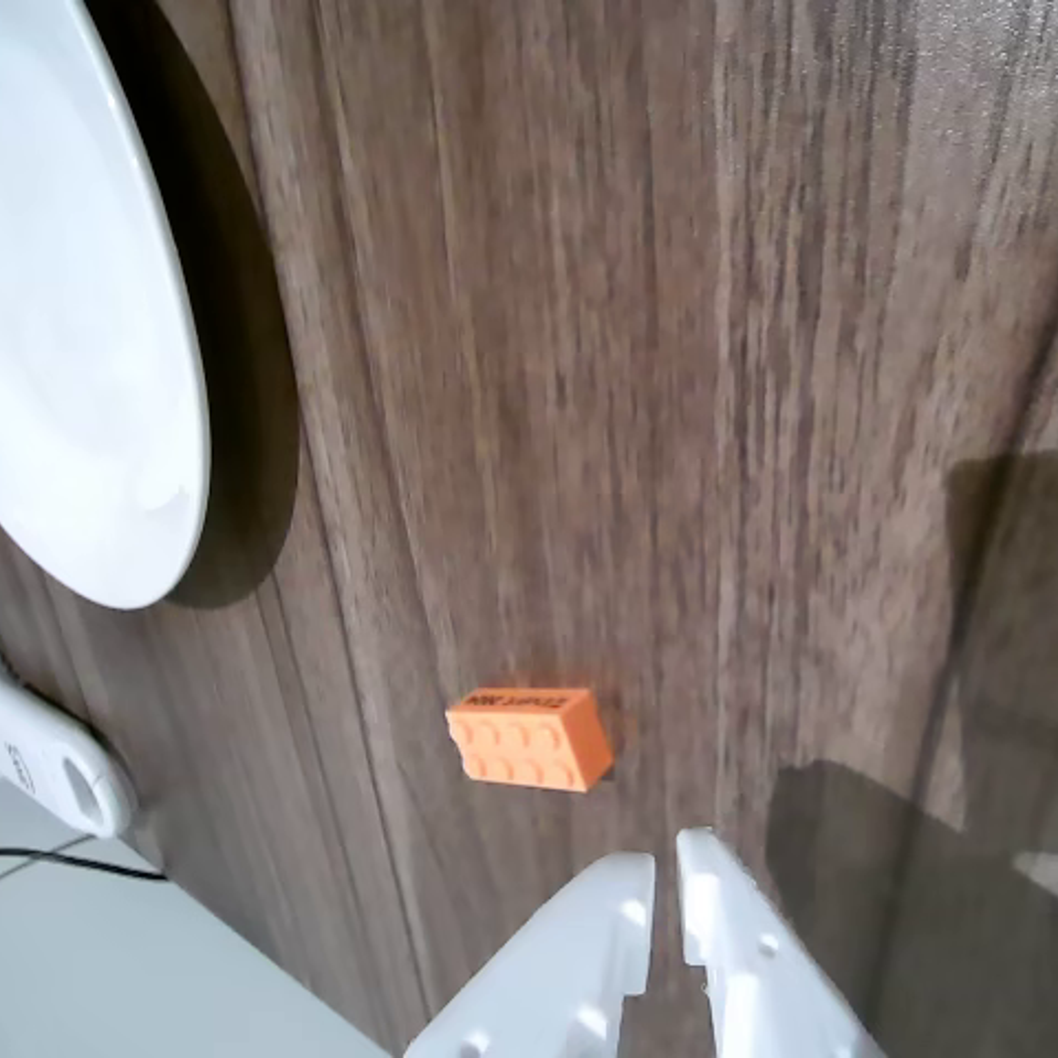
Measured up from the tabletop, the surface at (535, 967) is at 2.6 inches.
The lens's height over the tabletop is 4.2 inches.
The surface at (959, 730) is 0.0 inches above the tabletop.
